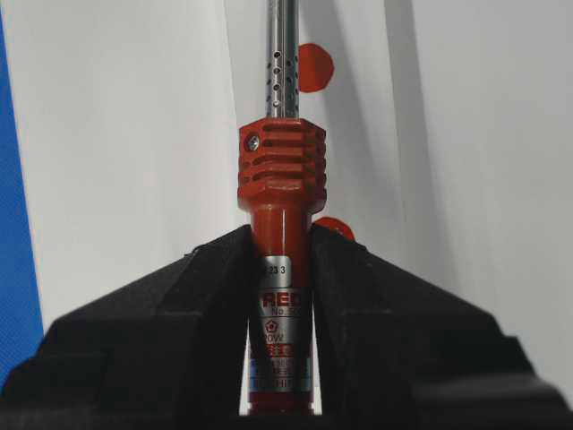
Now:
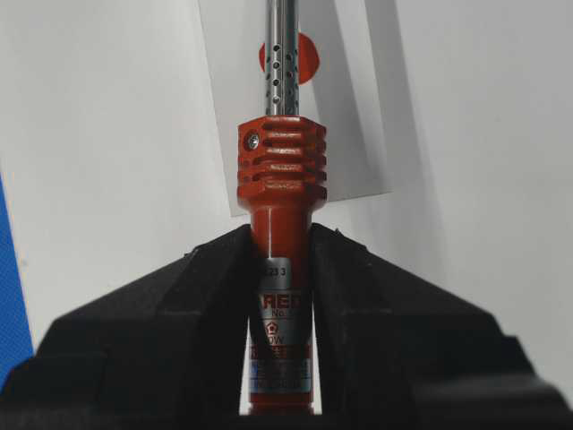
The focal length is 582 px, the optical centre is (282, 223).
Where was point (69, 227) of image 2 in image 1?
hidden
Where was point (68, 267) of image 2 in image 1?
hidden
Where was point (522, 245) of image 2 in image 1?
hidden
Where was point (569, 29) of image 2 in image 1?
out of view
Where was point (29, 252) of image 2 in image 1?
hidden
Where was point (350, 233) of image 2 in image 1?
hidden
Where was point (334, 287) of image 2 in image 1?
on the gripper
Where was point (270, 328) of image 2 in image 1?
moved
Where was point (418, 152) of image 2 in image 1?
hidden
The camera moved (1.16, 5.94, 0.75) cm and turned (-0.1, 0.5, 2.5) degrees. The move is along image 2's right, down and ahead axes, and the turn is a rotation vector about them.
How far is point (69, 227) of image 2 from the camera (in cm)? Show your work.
In image 1: hidden, so can't triangulate
Depth by eye ≈ 21.5 cm
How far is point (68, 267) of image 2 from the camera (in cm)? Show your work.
In image 1: hidden, so can't triangulate
Depth by eye ≈ 21.5 cm
